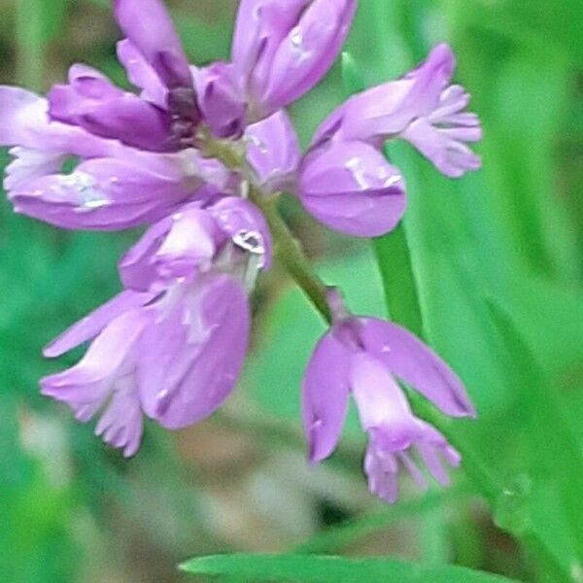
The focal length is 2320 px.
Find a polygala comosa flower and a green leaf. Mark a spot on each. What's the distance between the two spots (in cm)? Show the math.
Polygala comosa flower: at (380, 397), depth ≈ 6.8 cm
Green leaf: at (331, 569), depth ≈ 7.2 cm
Gap across the image ≈ 0.6 cm
Depth gap = 7.2 - 6.8 = 0.4 cm
Total distance = √(gap across the image² + depth gap²) = √(0.6² + 0.4²) = 0.7 cm
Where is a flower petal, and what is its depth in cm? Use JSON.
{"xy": [107, 192], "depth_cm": 6.8}
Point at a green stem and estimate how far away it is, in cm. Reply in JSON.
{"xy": [292, 254], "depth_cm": 6.9}
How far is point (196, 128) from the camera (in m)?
0.068
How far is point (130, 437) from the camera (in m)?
0.071
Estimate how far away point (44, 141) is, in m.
0.071
